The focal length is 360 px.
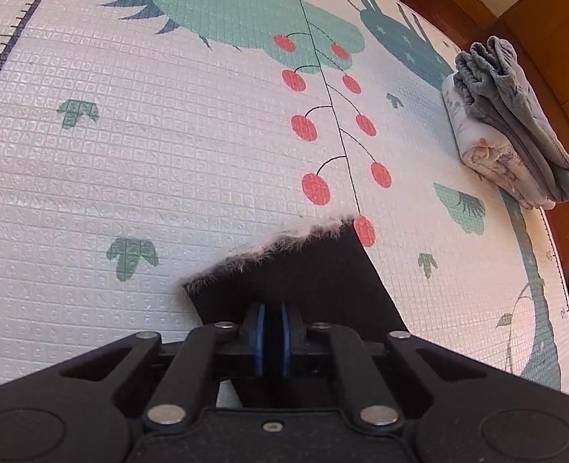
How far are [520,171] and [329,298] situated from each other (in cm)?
39.0

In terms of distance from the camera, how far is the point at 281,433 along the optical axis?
0.056 m

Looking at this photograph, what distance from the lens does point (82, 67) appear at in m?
0.186

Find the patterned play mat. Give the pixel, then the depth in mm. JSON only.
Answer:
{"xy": [126, 131], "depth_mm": 188}

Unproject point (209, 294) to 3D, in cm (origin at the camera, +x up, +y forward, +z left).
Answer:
(-3.1, 17.0, 3.6)

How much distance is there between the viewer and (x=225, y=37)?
267mm

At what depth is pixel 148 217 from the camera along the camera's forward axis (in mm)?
177

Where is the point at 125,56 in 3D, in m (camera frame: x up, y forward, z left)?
(0.119, 0.207, 0.108)

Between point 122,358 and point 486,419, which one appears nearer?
point 486,419

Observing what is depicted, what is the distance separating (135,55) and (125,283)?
159mm

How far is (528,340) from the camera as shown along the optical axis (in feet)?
1.147

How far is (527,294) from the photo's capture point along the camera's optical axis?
0.387m

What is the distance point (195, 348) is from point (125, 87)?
0.181 metres

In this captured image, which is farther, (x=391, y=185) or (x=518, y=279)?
(x=518, y=279)

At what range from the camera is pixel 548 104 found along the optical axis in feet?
3.535

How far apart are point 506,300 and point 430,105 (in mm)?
265

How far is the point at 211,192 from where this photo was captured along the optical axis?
20.3 cm

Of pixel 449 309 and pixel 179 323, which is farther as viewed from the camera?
pixel 449 309
